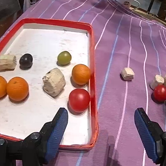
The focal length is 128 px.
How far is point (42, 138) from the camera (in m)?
0.072
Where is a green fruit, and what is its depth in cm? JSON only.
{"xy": [64, 57], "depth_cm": 22.6}
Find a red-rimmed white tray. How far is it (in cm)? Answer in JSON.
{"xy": [93, 69], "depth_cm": 21.3}
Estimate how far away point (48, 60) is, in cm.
23.6
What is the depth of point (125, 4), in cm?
49.3
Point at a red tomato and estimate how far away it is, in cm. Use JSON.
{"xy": [79, 100], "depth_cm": 16.6}
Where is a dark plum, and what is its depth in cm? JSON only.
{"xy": [26, 60], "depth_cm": 19.8}
